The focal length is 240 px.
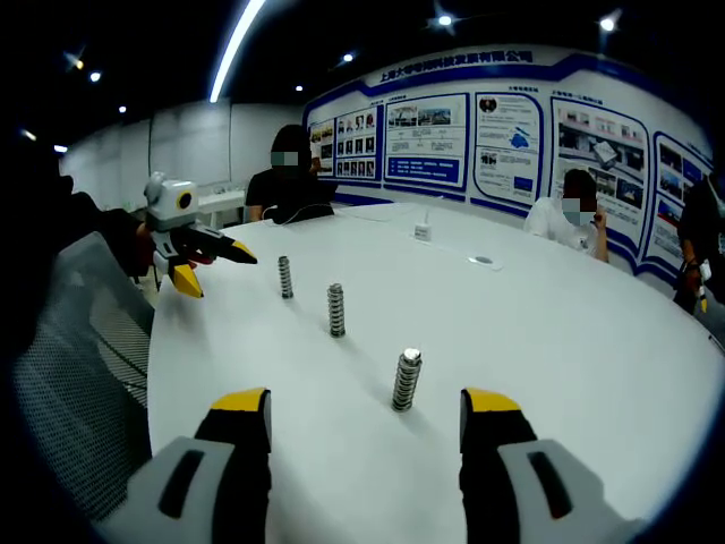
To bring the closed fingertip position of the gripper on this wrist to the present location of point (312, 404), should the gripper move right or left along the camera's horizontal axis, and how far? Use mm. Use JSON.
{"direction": "left", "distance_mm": 47}

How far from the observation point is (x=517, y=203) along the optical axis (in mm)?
1731

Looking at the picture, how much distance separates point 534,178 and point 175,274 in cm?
225.5

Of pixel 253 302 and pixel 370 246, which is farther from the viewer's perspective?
pixel 370 246

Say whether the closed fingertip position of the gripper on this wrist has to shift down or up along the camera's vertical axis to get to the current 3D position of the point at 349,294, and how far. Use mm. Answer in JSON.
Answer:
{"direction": "up", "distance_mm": 43}

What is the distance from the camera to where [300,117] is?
390.9 cm

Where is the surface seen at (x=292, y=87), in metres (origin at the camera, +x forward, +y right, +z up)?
(3.275, -1.400, 3.654)

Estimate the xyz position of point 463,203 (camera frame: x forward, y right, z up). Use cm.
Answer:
(216.9, 97.2, 77.3)

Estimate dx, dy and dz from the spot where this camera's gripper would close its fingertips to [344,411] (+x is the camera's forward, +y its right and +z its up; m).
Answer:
(0.038, -0.021, -0.039)

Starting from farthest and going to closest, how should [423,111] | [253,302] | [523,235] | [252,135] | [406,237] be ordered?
[252,135] → [423,111] → [523,235] → [406,237] → [253,302]

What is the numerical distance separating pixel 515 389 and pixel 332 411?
16.4 centimetres

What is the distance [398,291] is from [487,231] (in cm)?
57.3

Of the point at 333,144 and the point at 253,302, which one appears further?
the point at 333,144

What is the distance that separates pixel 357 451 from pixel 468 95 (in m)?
2.629

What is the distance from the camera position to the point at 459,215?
96.3 cm

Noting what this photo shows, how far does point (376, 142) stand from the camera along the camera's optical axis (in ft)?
9.038

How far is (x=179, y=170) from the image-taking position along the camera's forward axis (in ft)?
9.260

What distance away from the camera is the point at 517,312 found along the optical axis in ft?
0.953

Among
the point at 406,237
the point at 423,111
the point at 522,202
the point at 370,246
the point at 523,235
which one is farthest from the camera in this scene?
the point at 423,111

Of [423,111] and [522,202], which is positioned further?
[423,111]

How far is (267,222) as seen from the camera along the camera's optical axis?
75.1 cm

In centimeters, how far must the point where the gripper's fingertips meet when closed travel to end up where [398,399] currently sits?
4.9

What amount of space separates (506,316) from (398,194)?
9.046ft

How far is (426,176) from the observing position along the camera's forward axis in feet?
7.849

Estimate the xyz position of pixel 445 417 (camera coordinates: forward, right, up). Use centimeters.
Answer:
(15.6, 6.1, -10.6)

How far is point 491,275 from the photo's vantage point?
0.403 m

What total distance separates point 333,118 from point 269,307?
4052 millimetres
